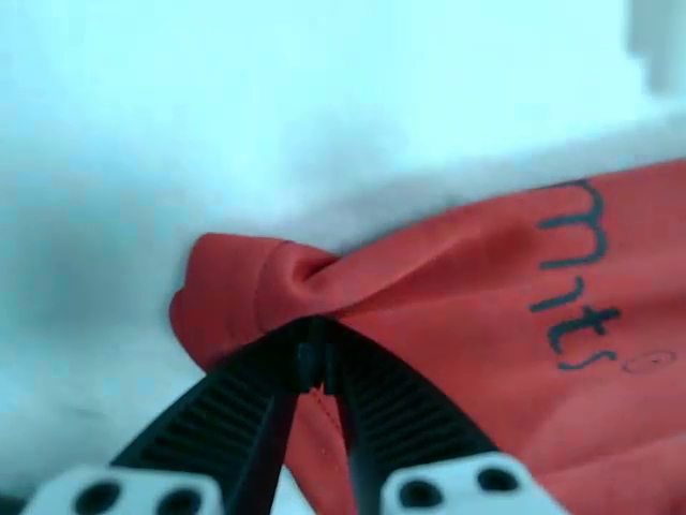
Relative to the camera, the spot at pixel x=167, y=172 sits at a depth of 10.4 centimeters.
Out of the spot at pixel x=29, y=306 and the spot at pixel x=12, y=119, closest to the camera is the spot at pixel x=12, y=119.
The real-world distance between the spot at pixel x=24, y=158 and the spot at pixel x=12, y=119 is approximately 0.8 centimeters.
